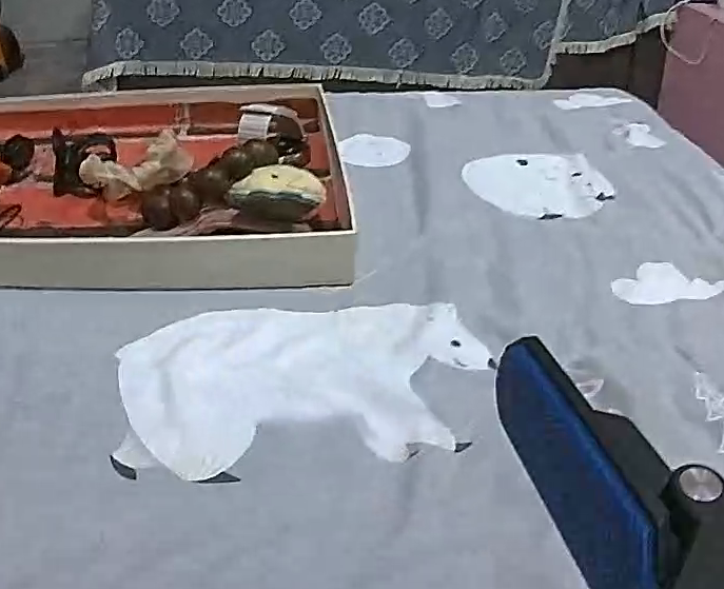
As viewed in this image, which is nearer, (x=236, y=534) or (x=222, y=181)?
(x=236, y=534)

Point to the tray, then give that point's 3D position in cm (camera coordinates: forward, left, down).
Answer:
(98, 264), at (33.4, 14.2, -1.3)

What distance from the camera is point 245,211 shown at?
364 mm

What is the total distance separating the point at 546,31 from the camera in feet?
5.378

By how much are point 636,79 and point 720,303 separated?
5.557ft

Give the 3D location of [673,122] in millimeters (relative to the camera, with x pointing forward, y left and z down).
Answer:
(1784, -976, -463)

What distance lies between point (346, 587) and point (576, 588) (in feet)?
0.272

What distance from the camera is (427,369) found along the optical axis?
0.995ft

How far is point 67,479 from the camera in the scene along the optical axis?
0.240m

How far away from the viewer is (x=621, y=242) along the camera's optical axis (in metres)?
0.395

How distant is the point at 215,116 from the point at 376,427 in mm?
351

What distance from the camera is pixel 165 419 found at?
0.273m

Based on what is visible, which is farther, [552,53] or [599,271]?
[552,53]

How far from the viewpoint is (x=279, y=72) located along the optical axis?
157.5 centimetres

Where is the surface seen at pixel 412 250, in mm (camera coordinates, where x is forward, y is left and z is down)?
(386, -30, -26)

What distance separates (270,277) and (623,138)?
34.1cm

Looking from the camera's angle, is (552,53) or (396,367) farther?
(552,53)

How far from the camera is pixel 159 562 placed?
0.215 m
